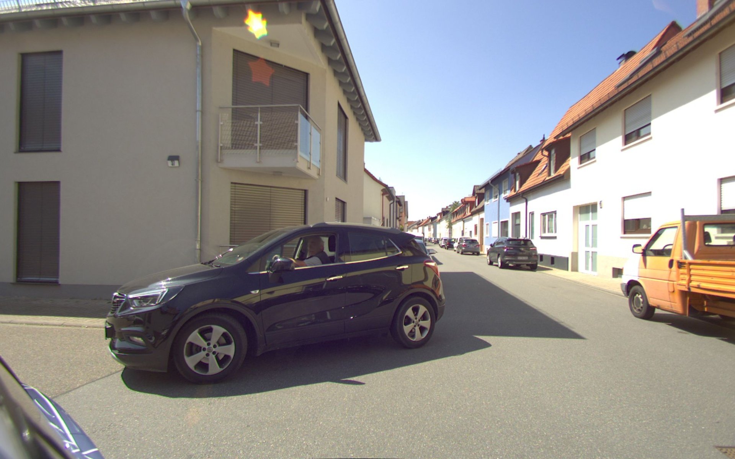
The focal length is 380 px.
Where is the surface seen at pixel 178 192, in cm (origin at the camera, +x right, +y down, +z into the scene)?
(-386, -74, 805)

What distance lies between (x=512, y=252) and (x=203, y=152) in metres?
15.6

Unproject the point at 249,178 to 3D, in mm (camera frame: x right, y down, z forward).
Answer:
(-2503, -1066, 8503)

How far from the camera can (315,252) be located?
545 cm

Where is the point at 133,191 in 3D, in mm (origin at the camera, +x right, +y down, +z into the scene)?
(-4892, -768, 8167)

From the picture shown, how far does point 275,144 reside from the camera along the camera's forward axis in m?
8.97

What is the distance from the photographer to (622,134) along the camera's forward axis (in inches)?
531

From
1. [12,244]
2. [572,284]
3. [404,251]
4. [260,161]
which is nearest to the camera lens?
[404,251]

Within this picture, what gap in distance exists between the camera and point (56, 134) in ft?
27.9

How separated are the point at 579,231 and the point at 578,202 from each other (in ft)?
4.40

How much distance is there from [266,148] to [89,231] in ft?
13.8

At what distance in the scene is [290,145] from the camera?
9.21 metres

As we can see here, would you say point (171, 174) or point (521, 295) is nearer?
point (171, 174)

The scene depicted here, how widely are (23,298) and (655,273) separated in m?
13.0

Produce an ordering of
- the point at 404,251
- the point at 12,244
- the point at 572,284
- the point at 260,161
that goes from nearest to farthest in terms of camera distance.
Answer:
the point at 404,251, the point at 260,161, the point at 12,244, the point at 572,284

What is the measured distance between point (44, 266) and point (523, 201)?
2487cm

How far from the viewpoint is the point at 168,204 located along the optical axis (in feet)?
26.4

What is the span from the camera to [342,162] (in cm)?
1268

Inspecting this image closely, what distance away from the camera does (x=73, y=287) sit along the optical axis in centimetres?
834

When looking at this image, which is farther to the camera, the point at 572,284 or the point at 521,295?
the point at 572,284

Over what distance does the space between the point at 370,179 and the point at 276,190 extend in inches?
666

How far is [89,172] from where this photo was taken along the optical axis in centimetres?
831

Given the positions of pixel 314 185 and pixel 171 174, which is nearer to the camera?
pixel 171 174
